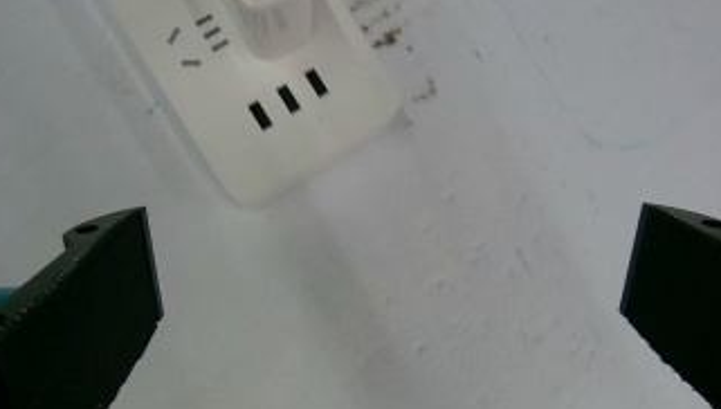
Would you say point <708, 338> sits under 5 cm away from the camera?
No.
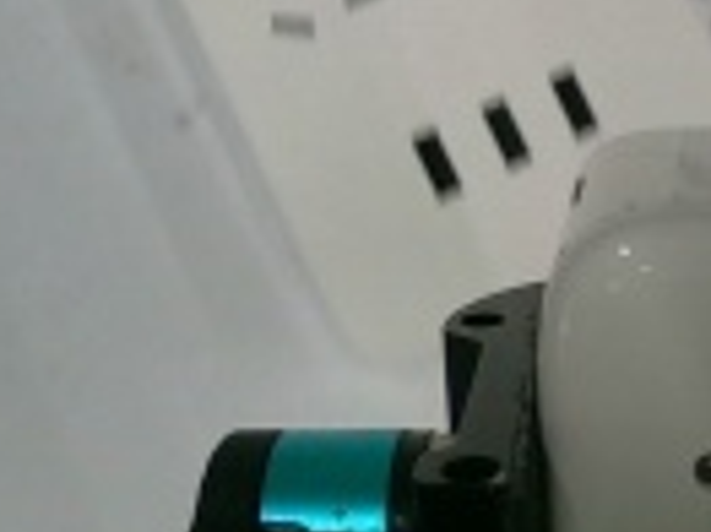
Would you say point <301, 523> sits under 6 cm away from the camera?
No.
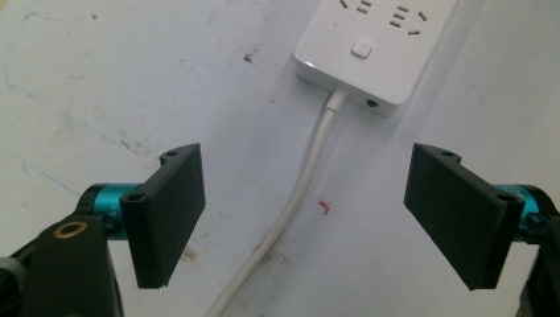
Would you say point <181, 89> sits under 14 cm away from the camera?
No.
